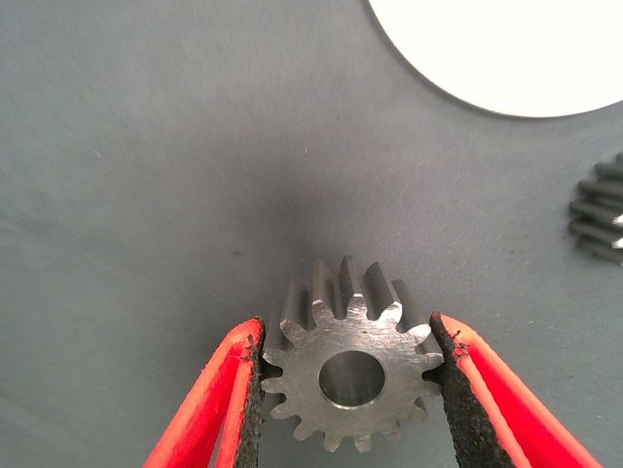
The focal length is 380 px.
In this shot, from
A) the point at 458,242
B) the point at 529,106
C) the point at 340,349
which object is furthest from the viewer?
the point at 458,242

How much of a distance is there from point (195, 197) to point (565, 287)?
0.151m

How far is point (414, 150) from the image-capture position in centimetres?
13.6

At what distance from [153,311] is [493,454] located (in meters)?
0.132

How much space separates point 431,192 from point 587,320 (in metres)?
0.088

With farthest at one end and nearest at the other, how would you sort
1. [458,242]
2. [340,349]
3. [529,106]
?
[458,242] > [529,106] > [340,349]

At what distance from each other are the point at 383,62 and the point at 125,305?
136 millimetres

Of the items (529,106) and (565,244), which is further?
(565,244)

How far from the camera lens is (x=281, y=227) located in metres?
0.144

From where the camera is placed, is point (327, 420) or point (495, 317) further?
point (495, 317)

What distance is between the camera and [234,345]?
0.079m

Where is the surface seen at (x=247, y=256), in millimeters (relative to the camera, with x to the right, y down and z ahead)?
(-26, 6, 147)

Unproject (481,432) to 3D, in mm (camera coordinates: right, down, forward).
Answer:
(30, 34, 67)

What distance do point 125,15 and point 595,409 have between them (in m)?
0.248

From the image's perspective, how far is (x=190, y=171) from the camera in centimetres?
13.8

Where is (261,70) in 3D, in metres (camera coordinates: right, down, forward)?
(-0.018, -0.059, 0.129)

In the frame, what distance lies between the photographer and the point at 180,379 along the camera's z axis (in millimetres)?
162

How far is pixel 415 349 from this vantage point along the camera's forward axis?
0.080 meters

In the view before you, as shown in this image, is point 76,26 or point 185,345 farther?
point 185,345

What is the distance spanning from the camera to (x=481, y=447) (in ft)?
0.221

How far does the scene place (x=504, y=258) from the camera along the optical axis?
0.148 meters

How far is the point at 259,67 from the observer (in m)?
0.129
